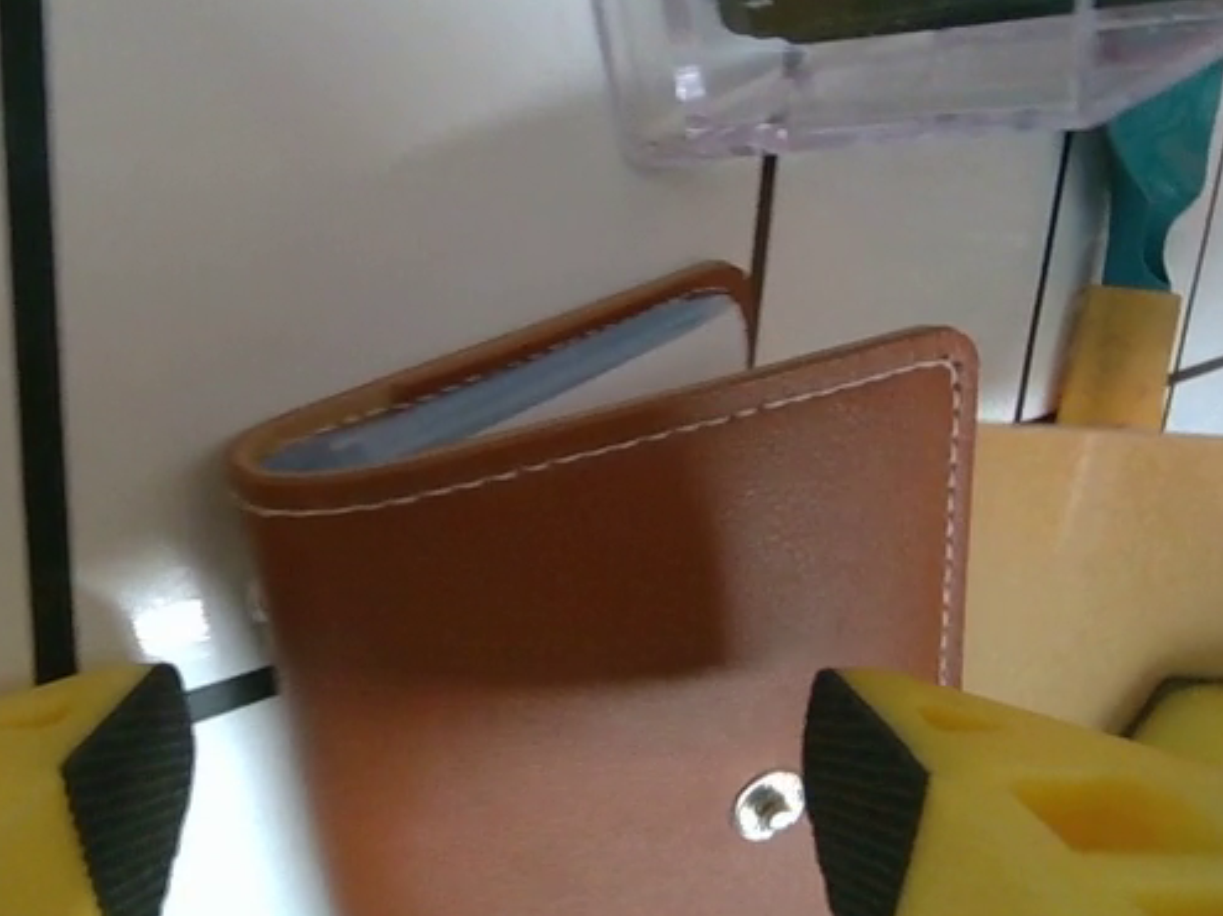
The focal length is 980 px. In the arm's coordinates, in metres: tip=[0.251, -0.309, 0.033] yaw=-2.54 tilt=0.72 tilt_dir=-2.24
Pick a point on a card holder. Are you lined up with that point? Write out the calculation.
Card holder: at (612, 647)
Going straight down, the gripper lands at: (493, 708)
Offset right in the image ~ 0.011 m
Offset up in the image ~ 0.004 m
Image right, in the arm's axes = (cos(yaw), sin(yaw)) = (cos(-2.54), sin(-2.54)) = (-0.824, -0.566)
Image up, in the arm's axes = (-sin(yaw), cos(yaw)) = (0.566, -0.824)
Move = offset right * image right + offset up * image up = 0.011 * (-0.824, -0.566) + 0.004 * (0.566, -0.824) = (-0.007, -0.010) m
New position = tip + move = (0.251, -0.309) + (-0.007, -0.010) = (0.244, -0.319) m
Distance to move = sqrt((-0.007)**2 + (-0.010)**2) = 0.012 m
Lined up (within 0.02 m)? 0.012 < 0.02, so yes
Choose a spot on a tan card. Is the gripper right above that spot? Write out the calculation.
Tan card: at (1107, 573)
Going straight down, the gripper lands at: (493, 708)
Offset right in the image ~ 0.058 m
Offset up in the image ~ 0.008 m
Image right, in the arm's axes = (cos(yaw), sin(yaw)) = (cos(-2.54), sin(-2.54)) = (-0.824, -0.566)
Image up, in the arm's axes = (-sin(yaw), cos(yaw)) = (0.566, -0.824)
Move = offset right * image right + offset up * image up = 0.058 * (-0.824, -0.566) + 0.008 * (0.566, -0.824) = (-0.043, -0.039) m
New position = tip + move = (0.251, -0.309) + (-0.043, -0.039) = (0.208, -0.348) m
Distance to move = sqrt((-0.043)**2 + (-0.039)**2) = 0.058 m
Lined up (within 0.02 m)? 0.058 >= 0.02, so no
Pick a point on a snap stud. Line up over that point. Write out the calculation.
Snap stud: at (766, 808)
Going straight down, the gripper lands at: (493, 708)
Offset right in the image ~ 0.030 m
Offset up in the image ~ -0.020 m
Image right, in the arm's axes = (cos(yaw), sin(yaw)) = (cos(-2.54), sin(-2.54)) = (-0.824, -0.566)
Image up, in the arm's axes = (-sin(yaw), cos(yaw)) = (0.566, -0.824)
Move = offset right * image right + offset up * image up = 0.030 * (-0.824, -0.566) + (-0.020) * (0.566, -0.824) = (-0.036, -0.001) m
New position = tip + move = (0.251, -0.309) + (-0.036, -0.001) = (0.215, -0.310) m
Distance to move = sqrt((-0.036)**2 + (-0.001)**2) = 0.036 m
Lined up before the move (within 0.02 m)? 0.036 >= 0.02, so no
